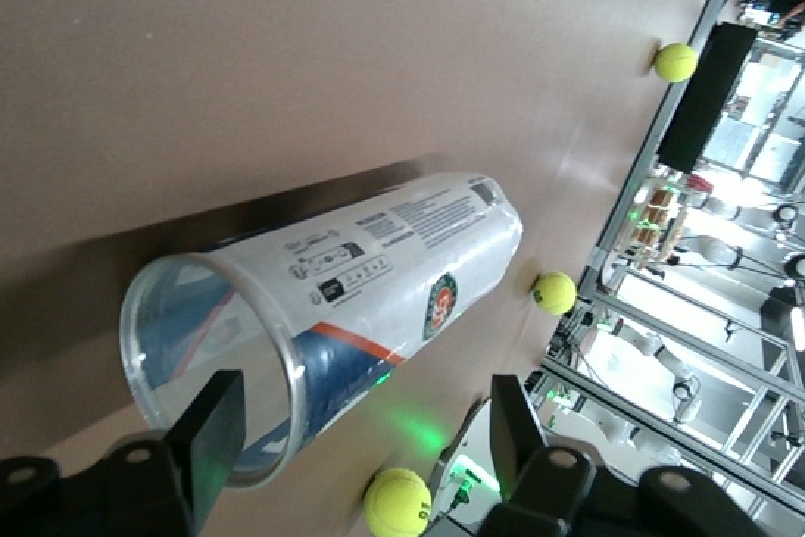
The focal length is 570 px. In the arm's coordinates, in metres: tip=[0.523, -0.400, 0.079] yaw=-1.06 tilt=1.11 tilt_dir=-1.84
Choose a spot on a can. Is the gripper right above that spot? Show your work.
Can: at (315, 305)
Where the gripper would land: (312, 380)
Error right in the picture ≈ 0.018 m
Error up in the picture ≈ 0.009 m
Picture right, in the arm's axes = (cos(yaw), sin(yaw)) = (cos(-1.06), sin(-1.06)) = (0.489, -0.872)
Picture up, in the arm's axes = (-sin(yaw), cos(yaw)) = (0.872, 0.489)
Move = error right · picture right + error up · picture up = 0.018 · (0.489, -0.872) + 0.009 · (0.872, 0.489) = (0.017, -0.011) m
Target = tip + move = (0.523, -0.400) + (0.017, -0.011) = (0.540, -0.411) m
Length of the move = √(0.017² + (-0.011)²) = 0.02025 m
Lined up (within 0.02 m)? 0.02025 ≥ 0.02, so no
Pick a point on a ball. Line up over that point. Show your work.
Ball: at (396, 500)
Where the gripper would land: (312, 380)
Error right in the picture ≈ 0.091 m
Error up in the picture ≈ -0.413 m
Picture right, in the arm's axes = (cos(yaw), sin(yaw)) = (cos(-1.06), sin(-1.06)) = (0.489, -0.872)
Picture up, in the arm's axes = (-sin(yaw), cos(yaw)) = (0.872, 0.489)
Move = error right · picture right + error up · picture up = 0.091 · (0.489, -0.872) + (-0.413) · (0.872, 0.489) = (-0.316, -0.281) m
Target = tip + move = (0.523, -0.400) + (-0.316, -0.281) = (0.207, -0.681) m
Length of the move = √((-0.316)² + (-0.281)²) = 0.423 m
Lined up already (within 0.02 m)? 0.423 ≥ 0.02, so no
